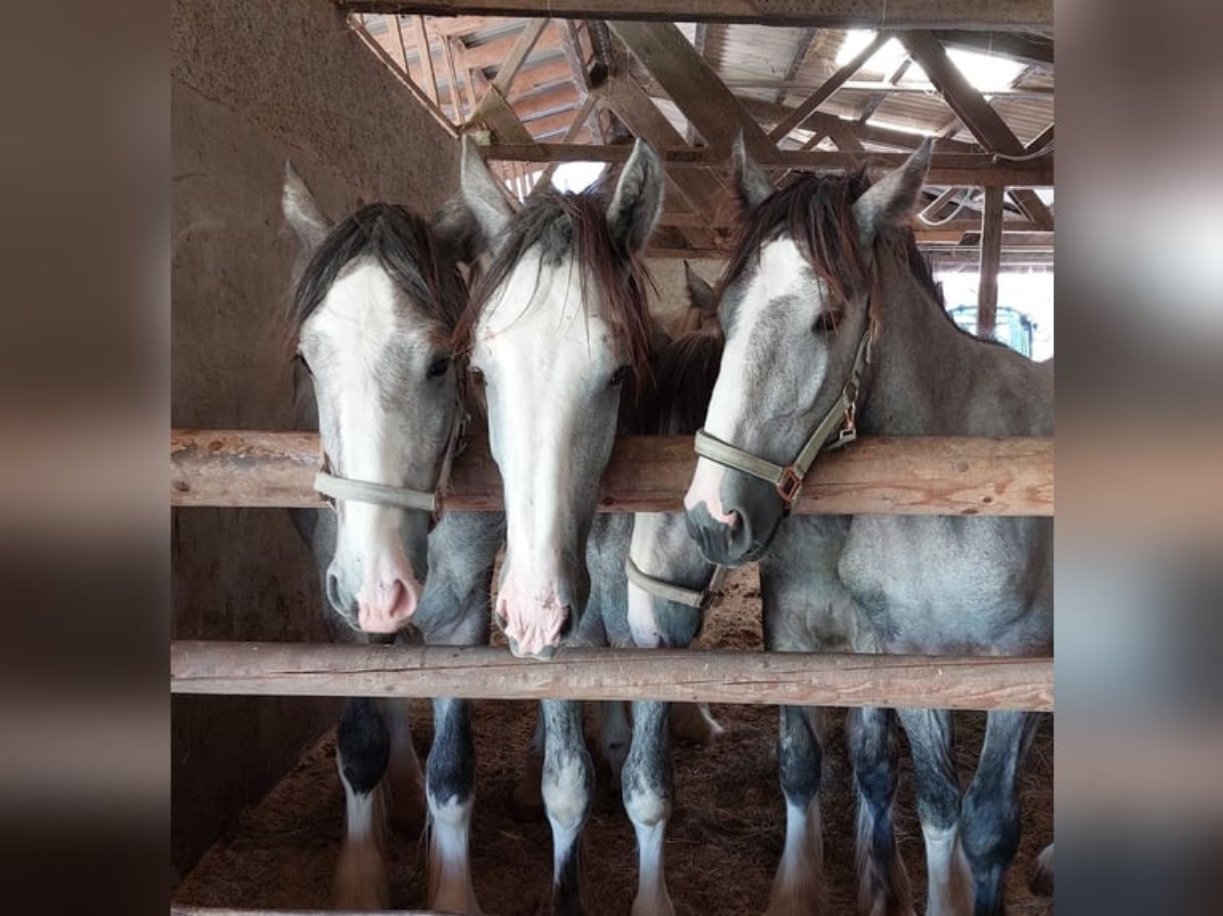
Question: Of the wooden roof beam at pixel [783, 160] and the wooden fence rail at pixel [655, 474], which has the smaller depth?
Answer: Between the wooden roof beam at pixel [783, 160] and the wooden fence rail at pixel [655, 474], the lens is nearest to the wooden fence rail.

Question: Of the surface at [816, 535] and the wooden plank at pixel [617, 672], which has the smaller depth?
Answer: Between the surface at [816, 535] and the wooden plank at pixel [617, 672], the lens is nearest to the wooden plank at pixel [617, 672].

Question: Of the surface at [435, 615] and the surface at [591, 452], which has the smaller depth?
Answer: Between the surface at [435, 615] and the surface at [591, 452], the lens is nearest to the surface at [591, 452].

